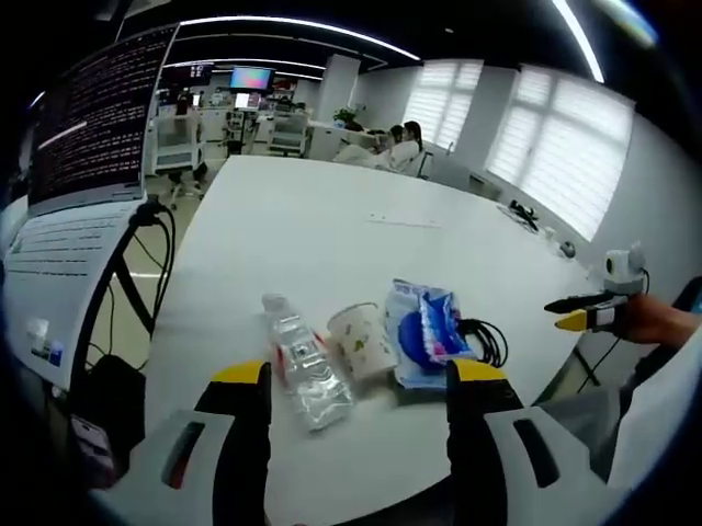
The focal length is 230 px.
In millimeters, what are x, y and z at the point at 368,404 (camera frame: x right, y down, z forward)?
(11, 169, 236)

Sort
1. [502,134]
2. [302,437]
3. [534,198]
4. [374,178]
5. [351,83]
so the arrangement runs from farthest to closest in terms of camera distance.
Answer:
[351,83]
[502,134]
[534,198]
[374,178]
[302,437]

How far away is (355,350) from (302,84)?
290.86 inches

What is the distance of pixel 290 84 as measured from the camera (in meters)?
5.10

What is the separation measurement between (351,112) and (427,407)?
13.402ft

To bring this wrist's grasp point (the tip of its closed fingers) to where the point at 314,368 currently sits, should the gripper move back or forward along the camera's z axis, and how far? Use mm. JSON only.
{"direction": "forward", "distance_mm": 89}

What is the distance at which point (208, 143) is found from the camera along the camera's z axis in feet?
11.51

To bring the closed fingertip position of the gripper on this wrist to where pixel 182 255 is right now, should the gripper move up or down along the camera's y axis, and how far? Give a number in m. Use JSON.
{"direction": "up", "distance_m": 0.061}

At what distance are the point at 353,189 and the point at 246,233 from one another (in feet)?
1.56

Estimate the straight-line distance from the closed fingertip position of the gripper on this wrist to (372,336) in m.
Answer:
0.13

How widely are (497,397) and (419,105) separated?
499.9cm

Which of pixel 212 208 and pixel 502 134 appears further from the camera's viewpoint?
pixel 502 134

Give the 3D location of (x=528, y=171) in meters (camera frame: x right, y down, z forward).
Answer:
(2.033, -1.078, 2.077)

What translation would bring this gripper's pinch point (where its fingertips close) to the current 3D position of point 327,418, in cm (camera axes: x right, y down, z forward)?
(-3.1, 12.0, 8.5)

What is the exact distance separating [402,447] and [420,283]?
0.32 m

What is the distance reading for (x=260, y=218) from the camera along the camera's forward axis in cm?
49.7

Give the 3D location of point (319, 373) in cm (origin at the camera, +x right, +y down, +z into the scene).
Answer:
(-4.0, 11.4, 21.6)

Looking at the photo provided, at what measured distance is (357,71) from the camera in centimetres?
460.2

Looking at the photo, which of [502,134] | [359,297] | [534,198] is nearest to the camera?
[359,297]

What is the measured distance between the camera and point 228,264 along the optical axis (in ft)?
1.17

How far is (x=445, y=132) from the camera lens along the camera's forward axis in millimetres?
3271

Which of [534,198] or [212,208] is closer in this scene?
[212,208]

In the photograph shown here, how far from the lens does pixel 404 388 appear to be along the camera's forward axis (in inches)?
9.41

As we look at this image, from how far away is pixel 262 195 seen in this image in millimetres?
595

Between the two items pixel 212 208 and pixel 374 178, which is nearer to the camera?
pixel 212 208

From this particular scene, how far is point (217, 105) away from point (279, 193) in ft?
14.38

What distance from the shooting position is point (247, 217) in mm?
487
